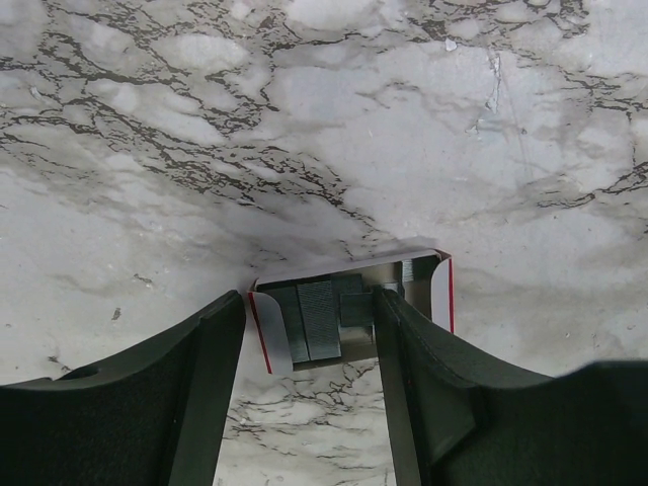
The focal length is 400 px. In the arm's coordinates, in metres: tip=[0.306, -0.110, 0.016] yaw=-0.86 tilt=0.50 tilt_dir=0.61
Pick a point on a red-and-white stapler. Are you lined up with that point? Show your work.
Red-and-white stapler: at (348, 304)
Where the gripper would land: (308, 297)
Error right in the image ≈ 0.015 m
Error up in the image ≈ -0.002 m
Image right, in the arm's axes = (cos(yaw), sin(yaw)) = (cos(-0.86), sin(-0.86)) = (0.652, -0.758)
Image up, in the arm's axes = (-sin(yaw), cos(yaw)) = (0.758, 0.652)
Move = error right × image right + error up × image up = 0.015 × (0.652, -0.758) + (-0.002) × (0.758, 0.652) = (0.008, -0.013) m
Goal = tip + move = (0.306, -0.110) + (0.008, -0.013) = (0.314, -0.123) m
Distance to move = √(0.008² + (-0.013)²) = 0.015 m
Lined up (within 0.02 m)? 0.015 < 0.02, so yes
